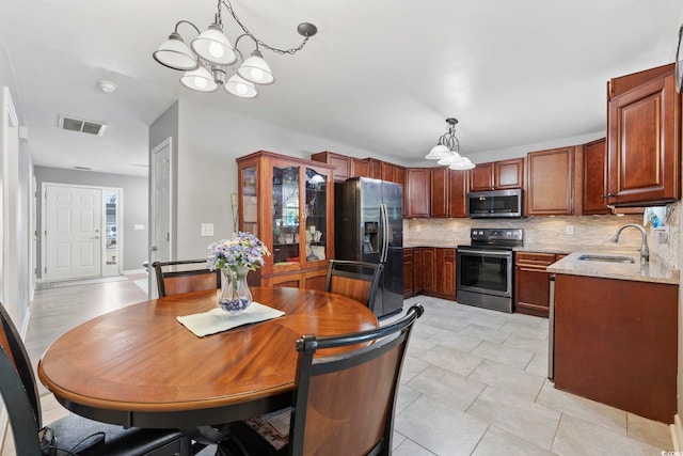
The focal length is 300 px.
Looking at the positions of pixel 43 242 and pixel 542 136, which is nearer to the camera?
pixel 542 136

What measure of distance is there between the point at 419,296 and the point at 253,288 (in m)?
3.61

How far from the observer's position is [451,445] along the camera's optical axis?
1642 millimetres

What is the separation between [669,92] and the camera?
1.65 metres

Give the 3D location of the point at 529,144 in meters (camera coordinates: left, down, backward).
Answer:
(-2.80, -1.24, -4.51)

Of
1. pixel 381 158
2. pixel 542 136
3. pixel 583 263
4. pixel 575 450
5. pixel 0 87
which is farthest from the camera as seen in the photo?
pixel 381 158

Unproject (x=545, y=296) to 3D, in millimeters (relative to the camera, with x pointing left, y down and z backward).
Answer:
(-2587, 865, -3836)

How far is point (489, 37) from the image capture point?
2.00m

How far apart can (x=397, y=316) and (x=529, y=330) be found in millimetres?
1510

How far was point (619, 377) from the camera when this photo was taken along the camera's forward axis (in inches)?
76.3

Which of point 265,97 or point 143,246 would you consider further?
point 143,246

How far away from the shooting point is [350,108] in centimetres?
318

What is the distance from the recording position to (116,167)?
6.24 metres

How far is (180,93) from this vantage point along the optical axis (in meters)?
2.82

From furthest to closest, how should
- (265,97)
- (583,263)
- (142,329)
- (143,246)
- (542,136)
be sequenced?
(143,246)
(542,136)
(265,97)
(583,263)
(142,329)

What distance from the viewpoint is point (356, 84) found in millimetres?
2654

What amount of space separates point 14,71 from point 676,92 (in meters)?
4.46

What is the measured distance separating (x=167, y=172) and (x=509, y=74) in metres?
3.41

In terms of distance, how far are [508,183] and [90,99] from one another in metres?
5.10

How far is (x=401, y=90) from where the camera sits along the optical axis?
109 inches

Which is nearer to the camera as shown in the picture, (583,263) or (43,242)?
(583,263)

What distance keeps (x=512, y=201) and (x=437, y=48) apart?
295cm

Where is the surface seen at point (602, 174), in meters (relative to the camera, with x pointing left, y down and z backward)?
(-3.10, -0.63, -3.60)
